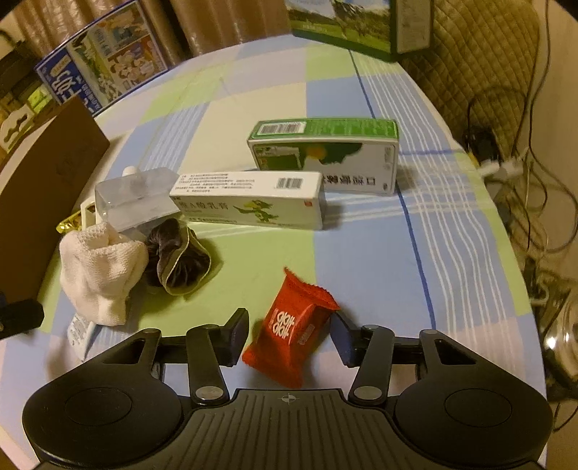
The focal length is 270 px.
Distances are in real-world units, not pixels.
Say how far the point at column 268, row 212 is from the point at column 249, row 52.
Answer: 447mm
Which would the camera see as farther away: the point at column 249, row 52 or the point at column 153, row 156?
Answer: the point at column 249, row 52
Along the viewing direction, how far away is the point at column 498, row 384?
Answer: 48mm
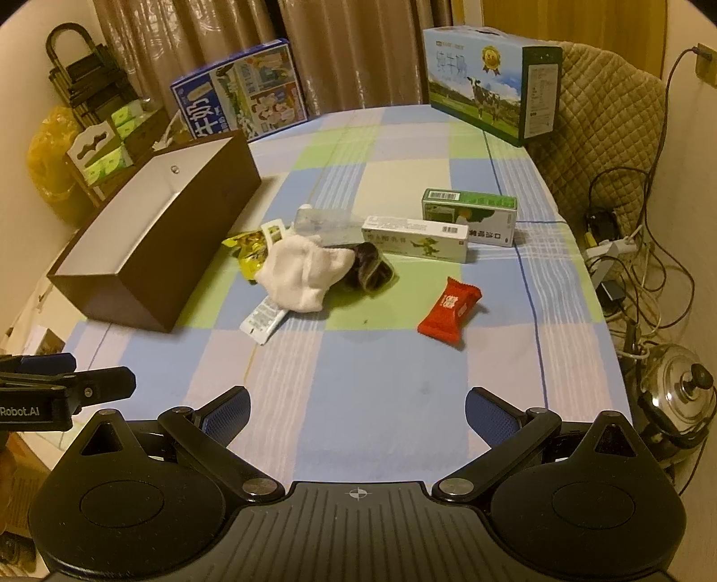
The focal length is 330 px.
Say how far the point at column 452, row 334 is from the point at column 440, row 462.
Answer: 119mm
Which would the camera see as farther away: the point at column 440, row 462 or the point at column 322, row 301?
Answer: the point at column 322, row 301
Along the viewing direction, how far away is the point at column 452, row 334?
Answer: 305mm
